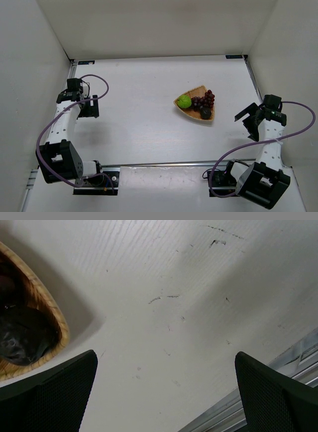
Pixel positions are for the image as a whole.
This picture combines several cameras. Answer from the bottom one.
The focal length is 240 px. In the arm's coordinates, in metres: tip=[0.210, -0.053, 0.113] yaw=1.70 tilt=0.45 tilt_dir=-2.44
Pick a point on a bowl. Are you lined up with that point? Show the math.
Bowl: at (24, 325)
Where the gripper would land: (195, 297)
Offset right in the image ≈ -0.159 m
Offset up in the image ≈ -0.024 m
Image right, in the arm's axes = (cos(yaw), sin(yaw)) = (cos(1.70), sin(1.70)) = (-0.129, 0.992)
Image up, in the arm's axes = (-sin(yaw), cos(yaw)) = (-0.992, -0.129)
Move = offset right · image right + offset up · image up = -0.159 · (-0.129, 0.992) + (-0.024) · (-0.992, -0.129) = (0.044, -0.155) m
Target = tip + move = (0.210, -0.053) + (0.044, -0.155) = (0.254, -0.208) m
Distance to move = √(0.044² + (-0.155)²) = 0.161 m
Lined up (within 0.02 m)? 0.161 ≥ 0.02, so no
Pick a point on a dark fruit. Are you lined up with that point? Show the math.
Dark fruit: at (20, 341)
Where the gripper would land: (195, 297)
Offset right in the image ≈ -0.158 m
Offset up in the image ≈ -0.035 m
Image right, in the arm's axes = (cos(yaw), sin(yaw)) = (cos(1.70), sin(1.70)) = (-0.129, 0.992)
Image up, in the arm's axes = (-sin(yaw), cos(yaw)) = (-0.992, -0.129)
Move = offset right · image right + offset up · image up = -0.158 · (-0.129, 0.992) + (-0.035) · (-0.992, -0.129) = (0.055, -0.152) m
Target = tip + move = (0.210, -0.053) + (0.055, -0.152) = (0.265, -0.205) m
Distance to move = √(0.055² + (-0.152)²) = 0.162 m
Lined up (within 0.02 m)? 0.162 ≥ 0.02, so no
